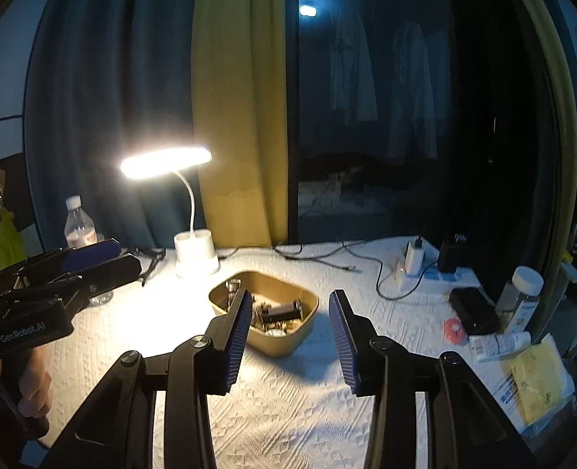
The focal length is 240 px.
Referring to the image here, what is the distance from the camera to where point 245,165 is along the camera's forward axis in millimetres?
510

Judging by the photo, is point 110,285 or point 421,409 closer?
point 110,285

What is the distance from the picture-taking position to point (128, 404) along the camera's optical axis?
0.043m

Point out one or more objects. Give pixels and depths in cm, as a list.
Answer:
- yellow tray (288, 343): 29.6 cm
- lit lamp (166, 163): 33.8 cm

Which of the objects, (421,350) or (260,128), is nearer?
(421,350)

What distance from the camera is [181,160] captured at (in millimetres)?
343

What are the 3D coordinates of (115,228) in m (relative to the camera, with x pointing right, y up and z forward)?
(-0.513, 0.019, 0.577)

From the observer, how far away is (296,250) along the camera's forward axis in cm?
61.0

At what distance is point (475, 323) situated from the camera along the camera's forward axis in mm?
285

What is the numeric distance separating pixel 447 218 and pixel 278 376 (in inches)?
35.18

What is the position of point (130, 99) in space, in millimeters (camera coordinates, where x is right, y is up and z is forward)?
(-378, 323, 416)

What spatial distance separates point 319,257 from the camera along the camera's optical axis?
1.881 ft

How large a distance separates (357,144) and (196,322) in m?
0.646

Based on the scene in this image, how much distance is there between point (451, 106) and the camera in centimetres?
72.5

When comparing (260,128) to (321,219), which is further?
(321,219)

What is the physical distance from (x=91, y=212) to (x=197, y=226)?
349mm

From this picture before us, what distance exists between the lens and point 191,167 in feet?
1.779

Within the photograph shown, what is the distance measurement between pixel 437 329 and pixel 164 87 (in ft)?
2.477
